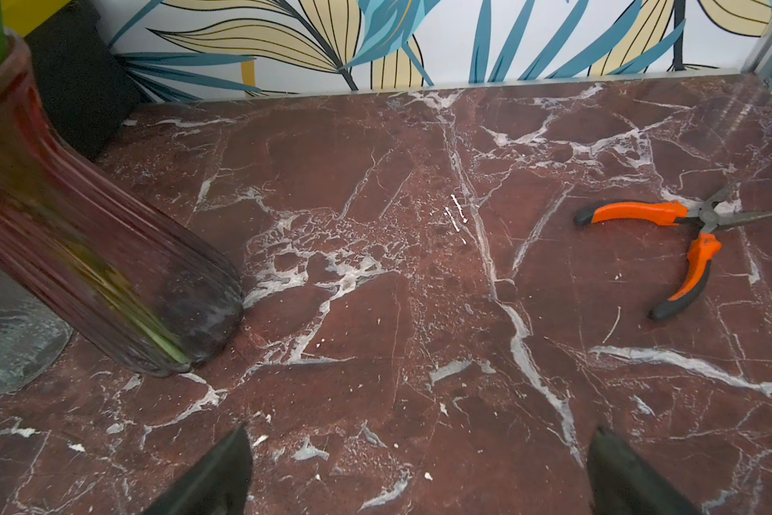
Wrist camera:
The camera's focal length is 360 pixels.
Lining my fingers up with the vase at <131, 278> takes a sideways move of seven inches to the left.
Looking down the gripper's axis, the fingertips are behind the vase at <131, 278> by five inches.
